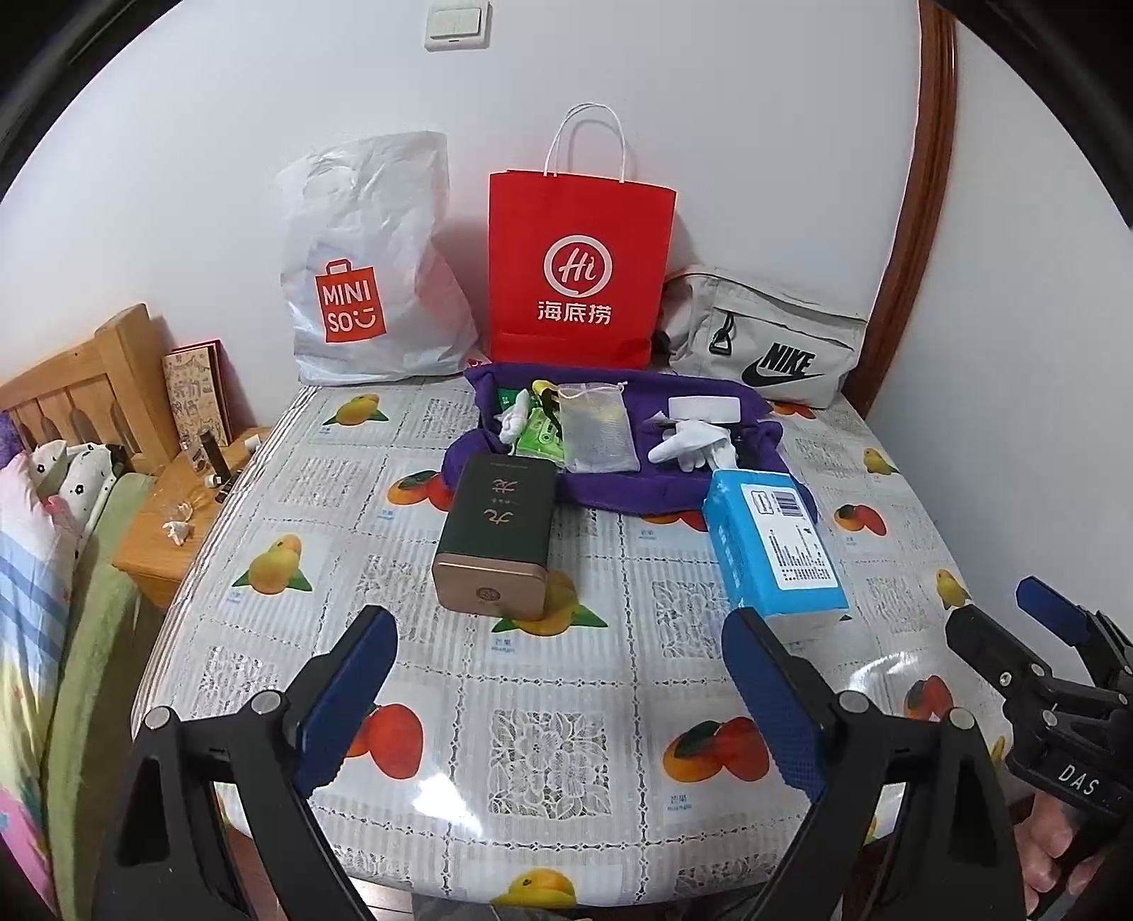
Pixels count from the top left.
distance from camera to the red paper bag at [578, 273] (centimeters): 50.3
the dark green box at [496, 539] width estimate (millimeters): 78
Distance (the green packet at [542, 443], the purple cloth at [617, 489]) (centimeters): 9.0
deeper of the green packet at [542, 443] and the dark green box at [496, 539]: green packet
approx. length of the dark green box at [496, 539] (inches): 5.2
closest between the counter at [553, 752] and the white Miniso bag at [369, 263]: counter
